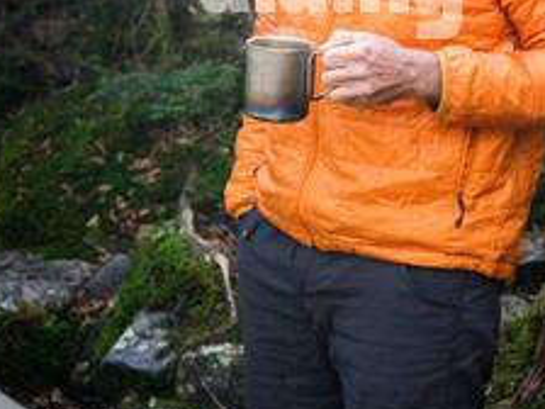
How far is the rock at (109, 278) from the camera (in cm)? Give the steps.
Edge pixels: (125, 253), (92, 296)
Actual span: about 24.3 cm
Span in the image = sqrt((125 - 92)^2 + (296 - 253)^2) = 54 px
Focal length: about 1370 px
Distance = focal length * actual span / span in the image = 1370 * 24.3 / 54 = 616.5 cm
